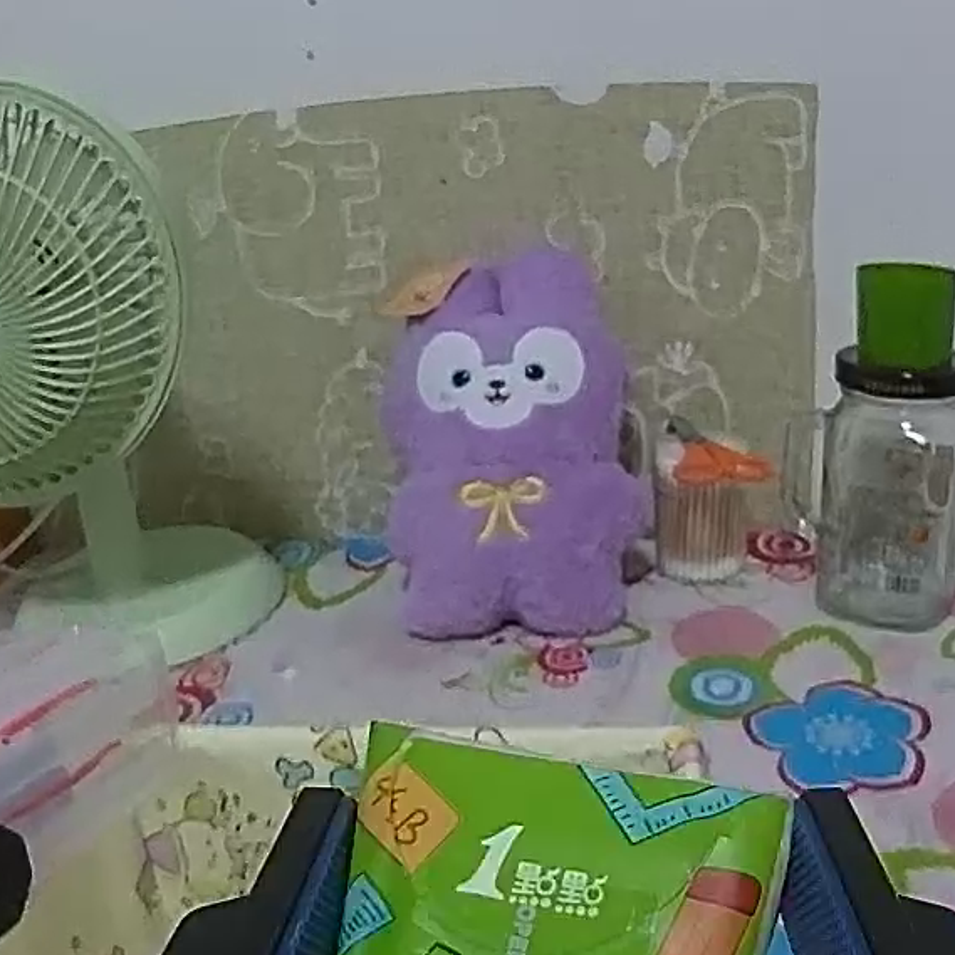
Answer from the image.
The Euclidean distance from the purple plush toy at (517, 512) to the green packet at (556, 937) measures 0.434 meters.
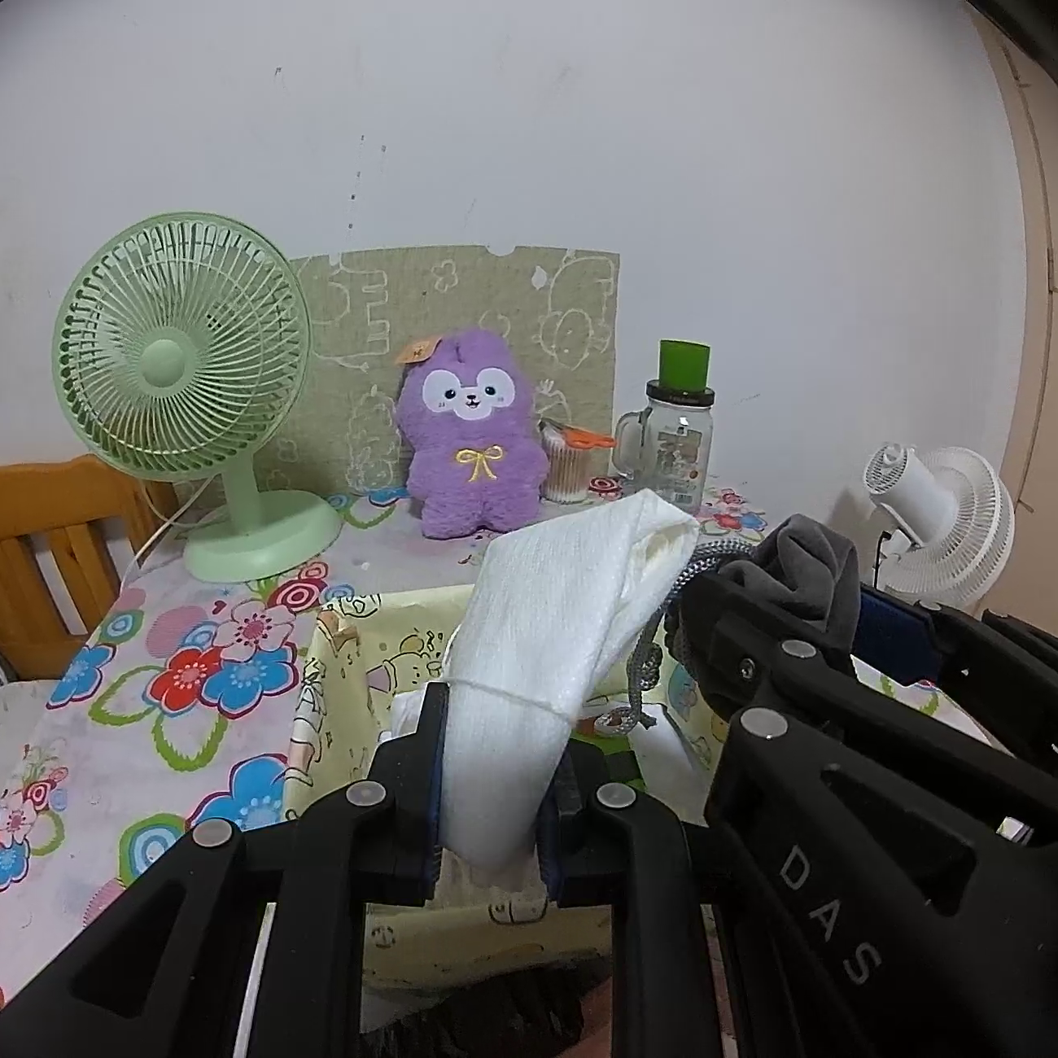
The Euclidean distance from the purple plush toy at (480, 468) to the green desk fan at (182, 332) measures 0.285 meters.
